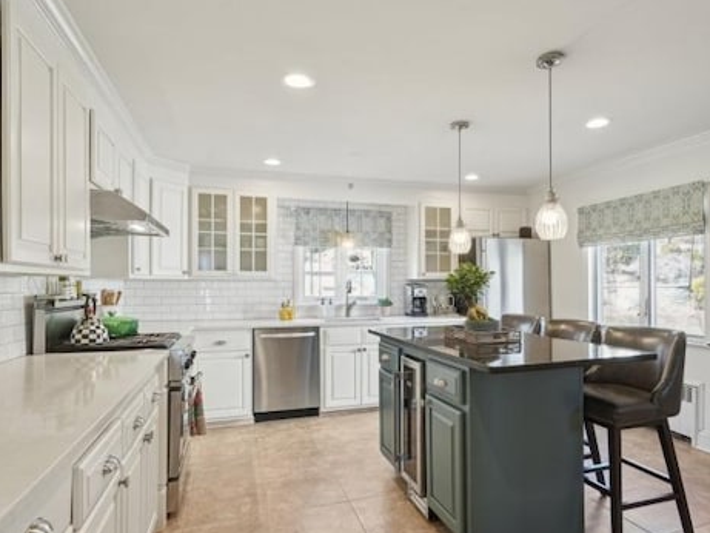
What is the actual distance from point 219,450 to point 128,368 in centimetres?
192

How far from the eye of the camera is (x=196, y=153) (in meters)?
4.32

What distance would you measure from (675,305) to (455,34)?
3102mm

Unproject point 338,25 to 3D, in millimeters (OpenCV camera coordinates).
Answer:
(-69, -1089, 2194)

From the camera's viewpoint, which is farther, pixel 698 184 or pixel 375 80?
pixel 698 184

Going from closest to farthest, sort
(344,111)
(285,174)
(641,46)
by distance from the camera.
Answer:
(641,46) → (344,111) → (285,174)

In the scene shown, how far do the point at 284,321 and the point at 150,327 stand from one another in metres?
1.25

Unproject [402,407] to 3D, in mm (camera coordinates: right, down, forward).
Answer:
(290, 844, 2739)

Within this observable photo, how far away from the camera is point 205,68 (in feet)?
8.74

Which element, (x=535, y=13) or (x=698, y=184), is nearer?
(x=535, y=13)

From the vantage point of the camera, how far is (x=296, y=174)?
501cm

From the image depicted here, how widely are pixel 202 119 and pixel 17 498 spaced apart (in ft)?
9.95

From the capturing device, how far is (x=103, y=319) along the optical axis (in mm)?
3101

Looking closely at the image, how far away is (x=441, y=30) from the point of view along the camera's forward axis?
219 cm

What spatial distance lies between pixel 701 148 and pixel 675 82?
1255 mm

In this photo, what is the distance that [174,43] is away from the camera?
2.41 m

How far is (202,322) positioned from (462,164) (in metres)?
2.94

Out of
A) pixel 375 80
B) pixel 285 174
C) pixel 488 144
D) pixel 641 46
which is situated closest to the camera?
pixel 641 46

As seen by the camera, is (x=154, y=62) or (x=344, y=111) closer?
(x=154, y=62)

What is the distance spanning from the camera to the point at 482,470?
1947 mm

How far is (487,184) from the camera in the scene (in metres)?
5.41

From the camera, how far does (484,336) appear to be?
8.03ft

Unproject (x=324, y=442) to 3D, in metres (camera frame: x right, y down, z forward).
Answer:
(-0.24, 1.45, 3.80)
